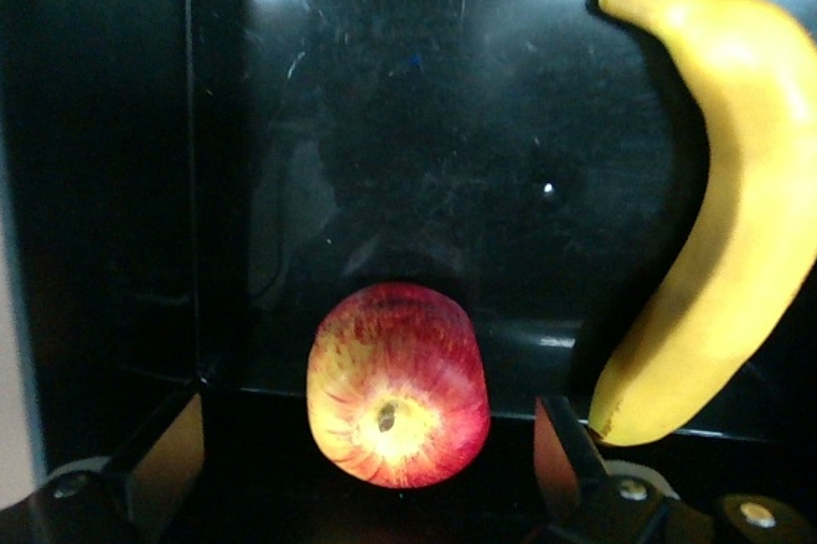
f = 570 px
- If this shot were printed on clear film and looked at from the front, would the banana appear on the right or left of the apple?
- right
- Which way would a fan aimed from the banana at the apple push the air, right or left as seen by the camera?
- left
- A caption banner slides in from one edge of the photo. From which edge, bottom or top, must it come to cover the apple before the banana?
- bottom
